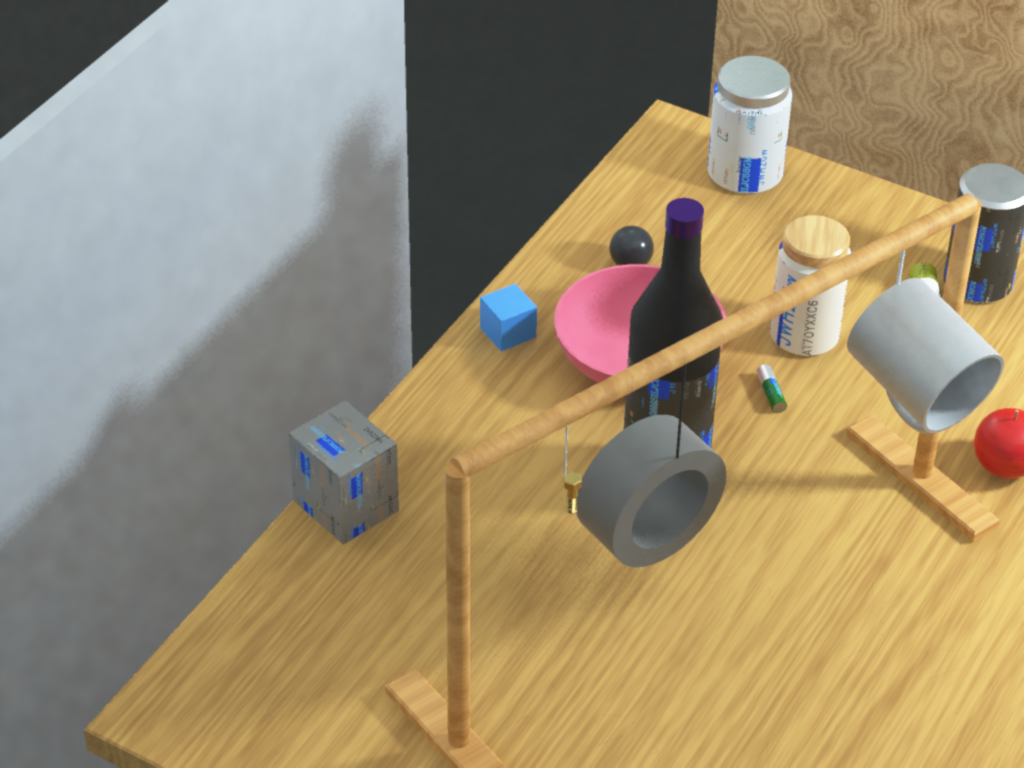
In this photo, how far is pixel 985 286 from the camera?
7.516ft

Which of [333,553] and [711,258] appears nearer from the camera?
[333,553]

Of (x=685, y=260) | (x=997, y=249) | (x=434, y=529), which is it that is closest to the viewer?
(x=685, y=260)

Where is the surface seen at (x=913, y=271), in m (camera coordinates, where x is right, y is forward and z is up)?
(0.378, 2.311, 0.106)

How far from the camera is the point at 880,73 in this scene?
256.9 cm

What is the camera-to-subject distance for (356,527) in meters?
2.08

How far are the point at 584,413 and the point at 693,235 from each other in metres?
0.25

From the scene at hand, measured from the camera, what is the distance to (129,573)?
8.466 ft

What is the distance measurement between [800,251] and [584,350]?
220 millimetres

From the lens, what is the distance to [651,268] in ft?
7.46

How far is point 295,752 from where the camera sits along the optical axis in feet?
6.29

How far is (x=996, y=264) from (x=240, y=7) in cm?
76.0

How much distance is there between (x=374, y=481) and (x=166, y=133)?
470mm

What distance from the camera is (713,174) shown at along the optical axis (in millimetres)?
2427

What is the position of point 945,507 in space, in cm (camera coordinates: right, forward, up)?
(37.1, 210.1, -10.6)

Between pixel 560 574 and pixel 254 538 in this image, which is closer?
pixel 560 574

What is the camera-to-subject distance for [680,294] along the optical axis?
1.97 m
